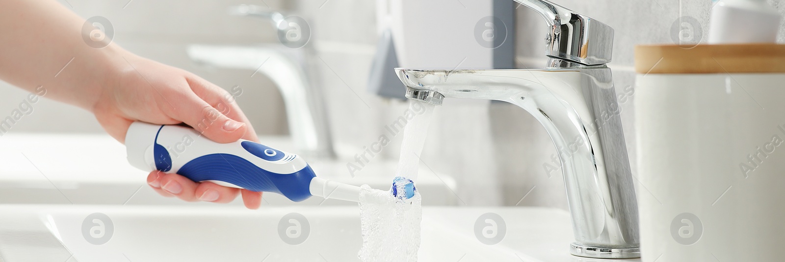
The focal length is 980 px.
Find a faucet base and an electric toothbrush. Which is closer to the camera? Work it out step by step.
Faucet base: pixel (604, 251), depth ≈ 61.6 cm
Electric toothbrush: pixel (229, 162), depth ≈ 69.1 cm
Comparison: 61.6 < 69.1
Answer: faucet base
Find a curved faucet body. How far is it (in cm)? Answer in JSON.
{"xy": [573, 141], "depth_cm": 61.3}
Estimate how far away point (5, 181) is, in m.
0.90
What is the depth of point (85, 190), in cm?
91.4
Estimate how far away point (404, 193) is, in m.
0.61
